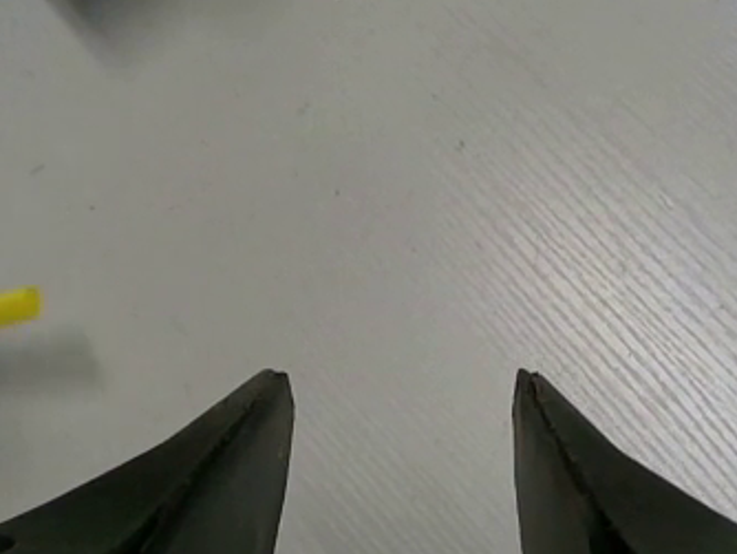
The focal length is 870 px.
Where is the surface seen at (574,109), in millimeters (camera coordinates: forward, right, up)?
(336, 81, 66)

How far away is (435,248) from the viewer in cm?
33.5

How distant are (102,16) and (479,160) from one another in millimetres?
192

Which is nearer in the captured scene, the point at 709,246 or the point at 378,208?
the point at 709,246

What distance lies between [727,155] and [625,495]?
0.259 metres

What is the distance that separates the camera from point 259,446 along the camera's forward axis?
0.413ft

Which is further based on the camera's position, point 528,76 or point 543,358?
point 528,76

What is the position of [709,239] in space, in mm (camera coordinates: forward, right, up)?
(309, 125, 14)

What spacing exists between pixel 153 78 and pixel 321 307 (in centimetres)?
13.5

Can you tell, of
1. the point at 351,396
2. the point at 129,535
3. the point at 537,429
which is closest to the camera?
the point at 129,535

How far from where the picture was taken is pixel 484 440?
31.0 centimetres

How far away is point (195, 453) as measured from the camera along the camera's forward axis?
106 mm

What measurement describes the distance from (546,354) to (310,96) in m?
0.148

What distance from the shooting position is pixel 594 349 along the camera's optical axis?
0.309 metres

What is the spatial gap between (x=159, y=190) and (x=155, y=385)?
3.26 inches

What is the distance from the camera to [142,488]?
9.5 centimetres

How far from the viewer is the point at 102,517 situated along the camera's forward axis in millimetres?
87

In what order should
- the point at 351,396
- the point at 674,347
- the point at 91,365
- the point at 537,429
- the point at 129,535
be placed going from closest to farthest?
the point at 129,535, the point at 537,429, the point at 674,347, the point at 351,396, the point at 91,365

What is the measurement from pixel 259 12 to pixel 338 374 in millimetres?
167

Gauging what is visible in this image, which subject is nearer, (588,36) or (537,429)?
(537,429)

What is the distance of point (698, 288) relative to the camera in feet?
1.001

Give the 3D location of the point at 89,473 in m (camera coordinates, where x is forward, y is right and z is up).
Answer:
(0.346, -0.109, -0.077)

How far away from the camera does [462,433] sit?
0.312 metres
